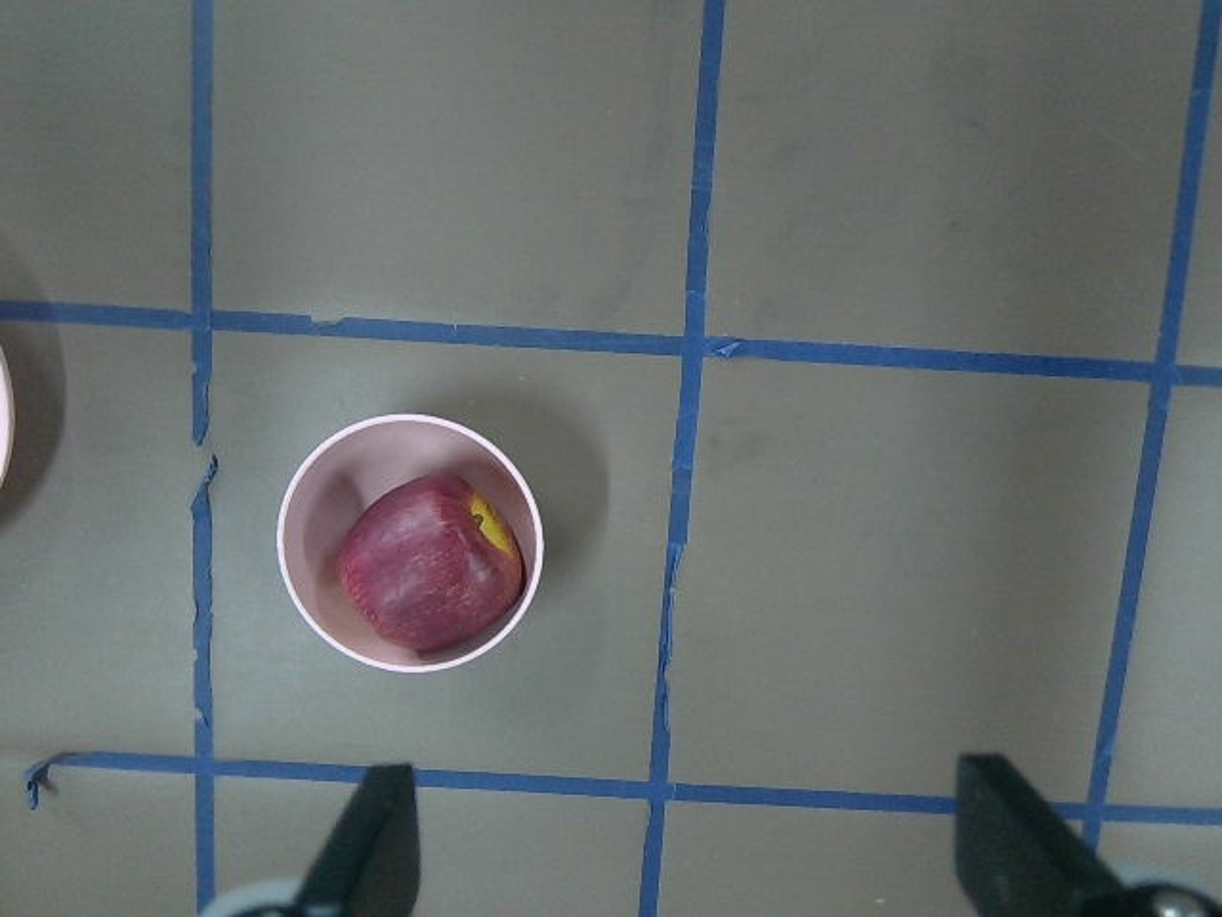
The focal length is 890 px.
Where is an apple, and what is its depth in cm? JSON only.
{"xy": [430, 558], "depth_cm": 38.5}
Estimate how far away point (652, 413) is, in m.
0.440
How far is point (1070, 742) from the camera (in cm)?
46.6
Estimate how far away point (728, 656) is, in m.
0.459
